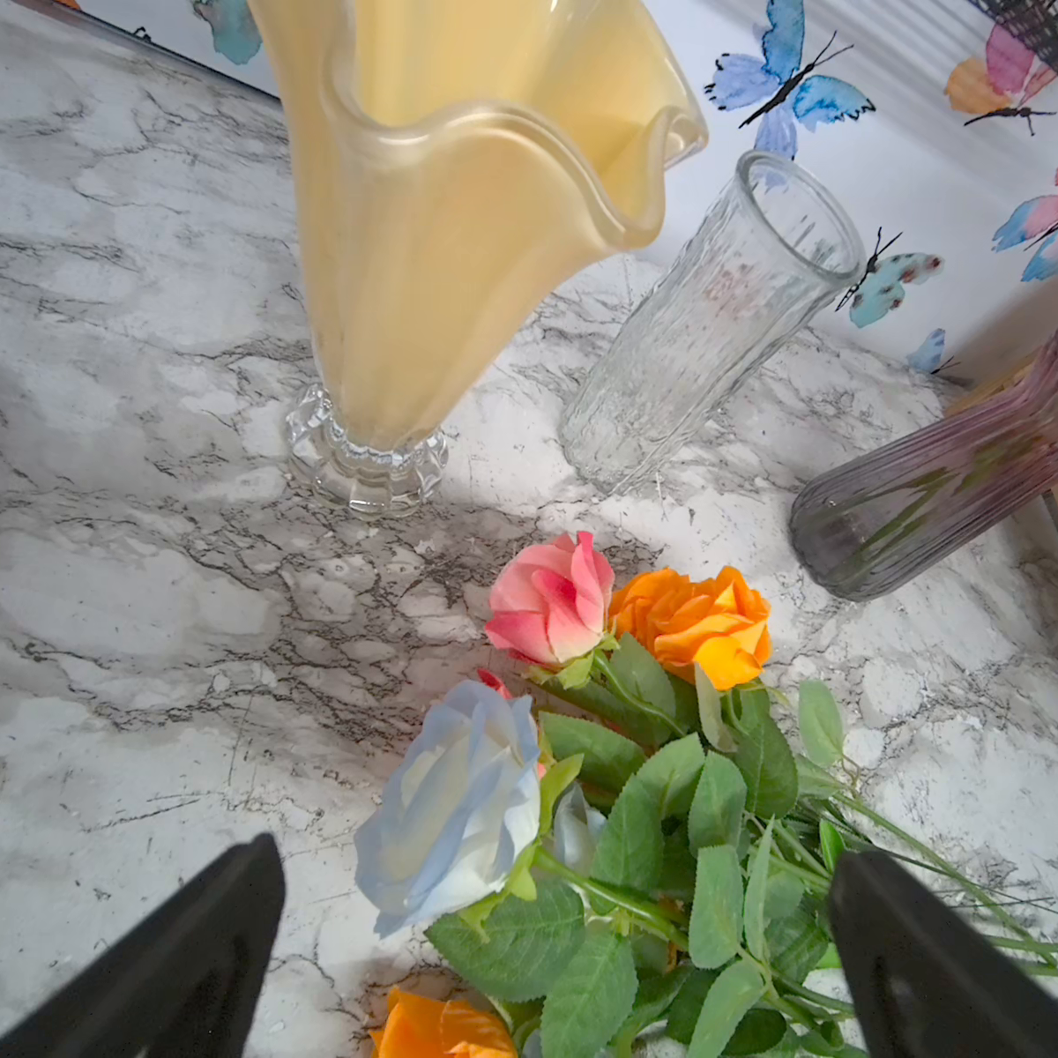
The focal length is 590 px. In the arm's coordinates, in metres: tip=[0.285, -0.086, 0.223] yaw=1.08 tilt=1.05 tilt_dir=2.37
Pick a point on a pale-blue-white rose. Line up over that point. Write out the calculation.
Pale-blue-white rose: at (450, 798)
Going straight down, the gripper lands at: (399, 886)
Error right in the picture ≈ 0.013 m
Error up in the picture ≈ 0.024 m
Picture right, in the arm's axes = (cos(yaw), sin(yaw)) = (cos(1.08), sin(1.08)) = (0.471, 0.882)
Picture up, in the arm's axes = (-sin(yaw), cos(yaw)) = (-0.882, 0.471)
Move = error right · picture right + error up · picture up = 0.013 · (0.471, 0.882) + 0.024 · (-0.882, 0.471) = (-0.015, 0.023) m
Goal = tip + move = (0.285, -0.086) + (-0.015, 0.023) = (0.270, -0.063) m
Length of the move = √((-0.015)² + 0.023²) = 0.027 m
Already lined up (within 0.02 m)? 0.027 ≥ 0.02, so no
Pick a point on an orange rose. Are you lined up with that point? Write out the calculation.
Orange rose: at (698, 622)
Going straight down, the gripper lands at: (399, 886)
Error right in the picture ≈ 0.133 m
Error up in the picture ≈ 0.105 m
Picture right, in the arm's axes = (cos(yaw), sin(yaw)) = (cos(1.08), sin(1.08)) = (0.471, 0.882)
Picture up, in the arm's axes = (-sin(yaw), cos(yaw)) = (-0.882, 0.471)
Move = error right · picture right + error up · picture up = 0.133 · (0.471, 0.882) + 0.105 · (-0.882, 0.471) = (-0.030, 0.167) m
Goal = tip + move = (0.285, -0.086) + (-0.030, 0.167) = (0.255, 0.081) m
Length of the move = √((-0.030)² + 0.167²) = 0.170 m
Lined up (within 0.02 m)? 0.170 ≥ 0.02, so no
